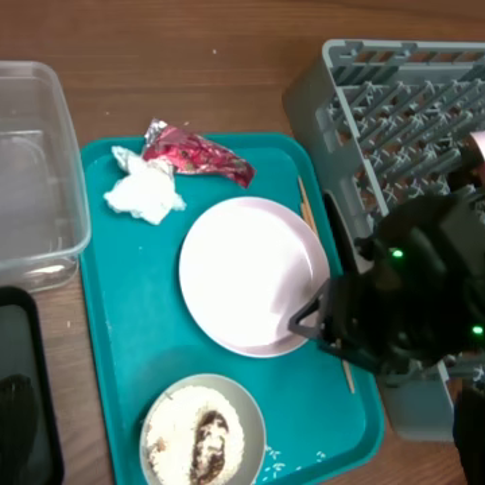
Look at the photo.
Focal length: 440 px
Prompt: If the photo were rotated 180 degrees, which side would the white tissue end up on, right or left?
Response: right

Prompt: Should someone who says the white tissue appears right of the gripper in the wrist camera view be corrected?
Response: yes

